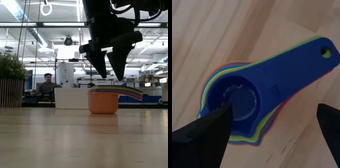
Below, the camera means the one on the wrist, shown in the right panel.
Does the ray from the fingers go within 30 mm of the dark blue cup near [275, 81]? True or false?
True.
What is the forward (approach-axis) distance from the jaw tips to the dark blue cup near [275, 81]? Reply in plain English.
Something like 24 mm.
